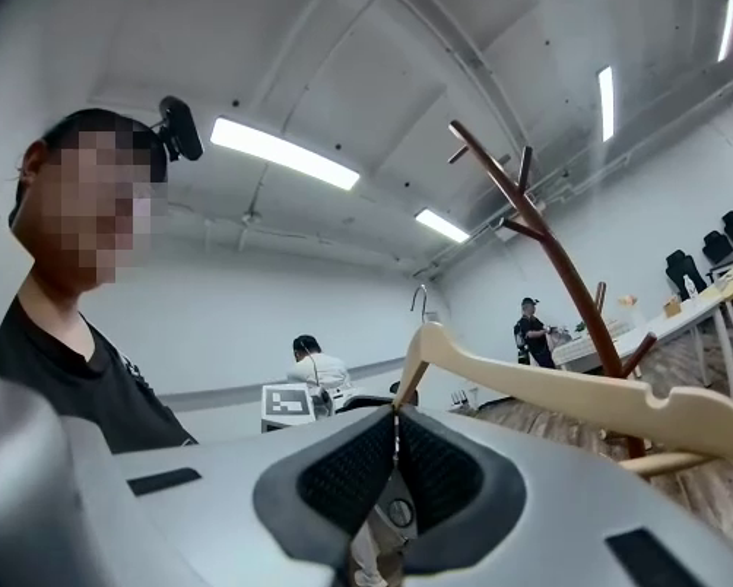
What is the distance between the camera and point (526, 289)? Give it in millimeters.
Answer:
Roughly 3309 millimeters.
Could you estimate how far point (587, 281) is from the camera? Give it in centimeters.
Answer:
Point (587, 281) sits about 242.3 centimeters away.
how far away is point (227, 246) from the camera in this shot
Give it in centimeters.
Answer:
Close to 243.2 centimeters.
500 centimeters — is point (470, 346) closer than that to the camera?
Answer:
Yep.
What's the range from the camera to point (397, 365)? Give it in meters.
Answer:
3.147 meters.
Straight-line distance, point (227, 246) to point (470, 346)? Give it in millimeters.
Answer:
My estimate is 4453 millimeters.
